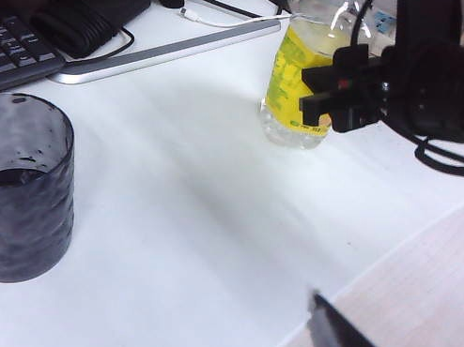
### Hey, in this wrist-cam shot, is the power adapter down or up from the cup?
Up

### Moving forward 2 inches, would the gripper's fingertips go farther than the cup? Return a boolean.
False

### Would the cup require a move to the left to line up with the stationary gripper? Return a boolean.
False

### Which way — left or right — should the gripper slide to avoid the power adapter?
Right

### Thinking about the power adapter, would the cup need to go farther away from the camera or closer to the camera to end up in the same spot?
Farther

